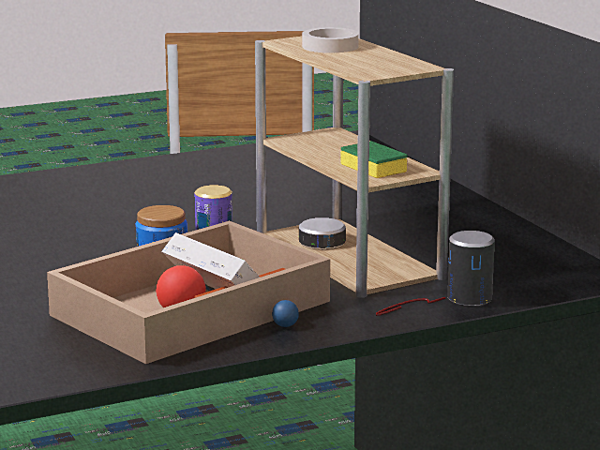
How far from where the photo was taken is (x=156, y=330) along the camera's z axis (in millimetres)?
2379

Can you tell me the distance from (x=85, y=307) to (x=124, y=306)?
0.10 meters

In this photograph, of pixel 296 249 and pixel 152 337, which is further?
pixel 296 249

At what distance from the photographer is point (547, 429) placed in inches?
120.30

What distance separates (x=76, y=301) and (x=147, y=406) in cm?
165.8

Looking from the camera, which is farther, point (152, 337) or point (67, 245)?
point (67, 245)

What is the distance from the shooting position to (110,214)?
3049 millimetres

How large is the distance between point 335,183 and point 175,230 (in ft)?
1.25

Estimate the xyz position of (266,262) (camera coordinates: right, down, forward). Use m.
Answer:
(-0.057, 0.063, 2.706)

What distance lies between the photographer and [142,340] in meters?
2.37

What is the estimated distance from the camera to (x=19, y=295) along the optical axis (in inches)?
104.14

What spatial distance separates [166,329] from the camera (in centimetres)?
239.2

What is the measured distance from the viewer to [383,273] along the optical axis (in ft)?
8.93

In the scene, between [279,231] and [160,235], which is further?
[279,231]

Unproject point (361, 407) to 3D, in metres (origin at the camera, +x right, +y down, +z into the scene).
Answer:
(0.149, 0.441, 3.825)

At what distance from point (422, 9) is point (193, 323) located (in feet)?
3.68

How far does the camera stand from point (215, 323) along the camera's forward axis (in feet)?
8.06
